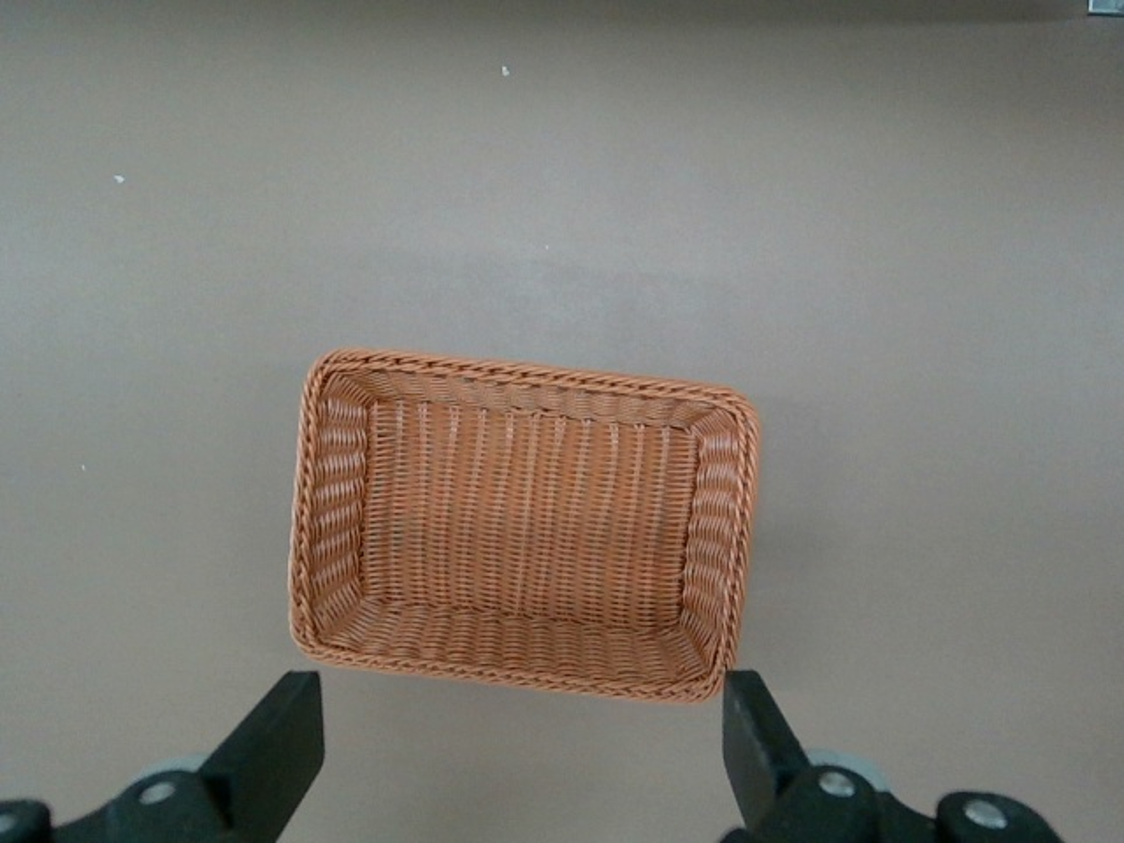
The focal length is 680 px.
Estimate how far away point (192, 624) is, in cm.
59.8
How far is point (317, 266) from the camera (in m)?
0.571
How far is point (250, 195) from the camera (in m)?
0.569
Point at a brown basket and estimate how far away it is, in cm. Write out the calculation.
Position in the image: (529, 373)
Edge pixels: (294, 500), (748, 549)
Size in pixels = √((748 − 294)² + (549 − 500)²) = 457 px
Actual size ≈ 33.1 cm
Distance from the camera = focal length × actual size ÷ size in pixels = 680 × 33.1 ÷ 457 = 49.3 cm
